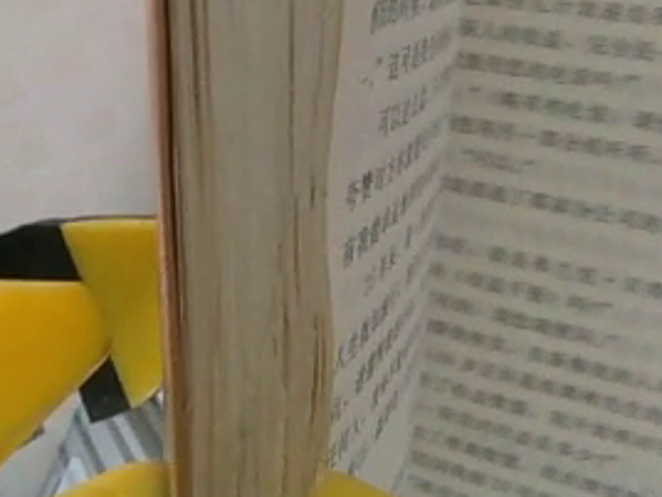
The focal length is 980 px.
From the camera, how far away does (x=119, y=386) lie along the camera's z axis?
279 millimetres

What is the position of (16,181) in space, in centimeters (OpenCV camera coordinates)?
(-21.2, -4.4, 63.5)

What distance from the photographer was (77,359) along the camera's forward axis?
0.181m

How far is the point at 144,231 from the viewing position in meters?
0.285

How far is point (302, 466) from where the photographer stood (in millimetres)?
81

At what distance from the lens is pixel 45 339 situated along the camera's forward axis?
0.583 feet

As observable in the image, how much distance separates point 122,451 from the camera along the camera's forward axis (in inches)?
26.65

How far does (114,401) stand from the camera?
10.99 inches

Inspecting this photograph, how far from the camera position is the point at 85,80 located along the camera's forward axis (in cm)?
63.0

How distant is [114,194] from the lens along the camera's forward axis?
0.675 metres
